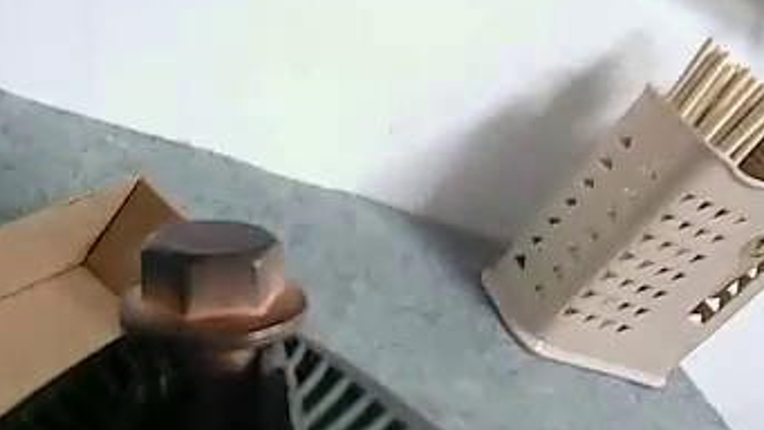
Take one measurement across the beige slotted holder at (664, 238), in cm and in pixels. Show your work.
Physical size ≈ 13.5 cm
Edges: (584, 163), (744, 304)
Size in pixels = √((744 - 584)² + (304 - 163)²) = 213 px
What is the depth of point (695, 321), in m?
0.631
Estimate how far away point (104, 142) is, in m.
0.527
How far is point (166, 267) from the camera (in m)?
0.117
